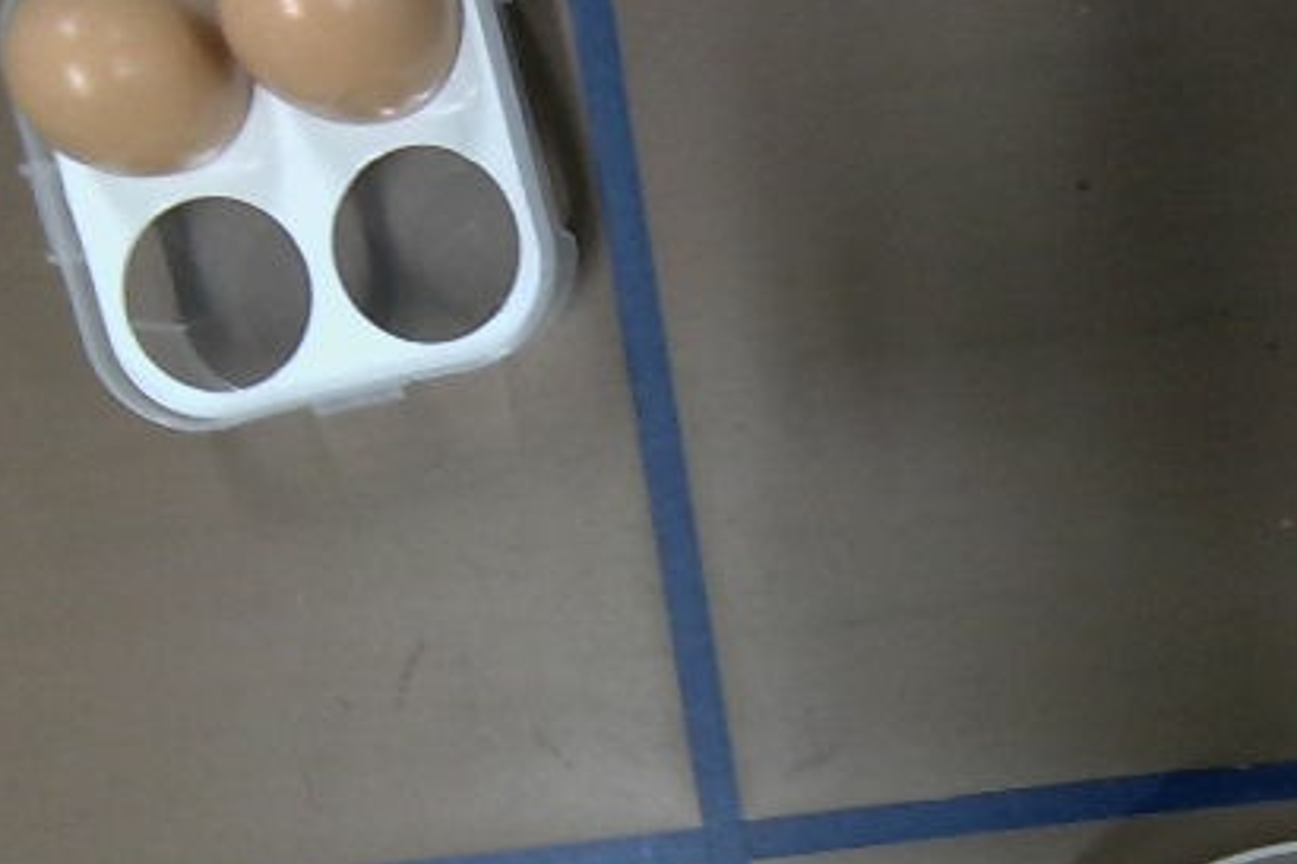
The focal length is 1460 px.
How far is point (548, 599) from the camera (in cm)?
34.3
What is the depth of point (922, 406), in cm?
33.1
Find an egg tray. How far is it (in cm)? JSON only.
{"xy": [292, 162], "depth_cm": 29.9}
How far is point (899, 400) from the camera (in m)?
0.33
